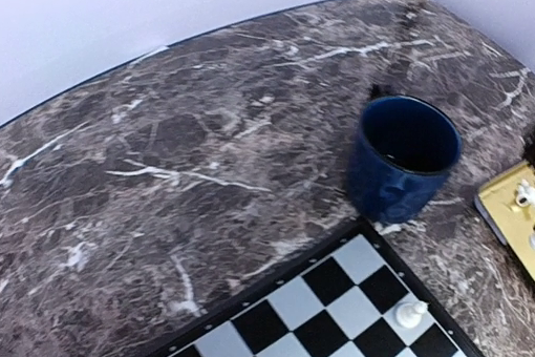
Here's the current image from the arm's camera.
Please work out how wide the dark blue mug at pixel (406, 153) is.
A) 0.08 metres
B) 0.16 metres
A)
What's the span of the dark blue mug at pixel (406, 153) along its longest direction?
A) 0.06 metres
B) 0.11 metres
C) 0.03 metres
B)
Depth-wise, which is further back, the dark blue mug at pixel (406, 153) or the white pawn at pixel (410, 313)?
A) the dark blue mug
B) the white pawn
A)
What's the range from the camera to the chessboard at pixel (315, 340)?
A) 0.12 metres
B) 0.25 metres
B)
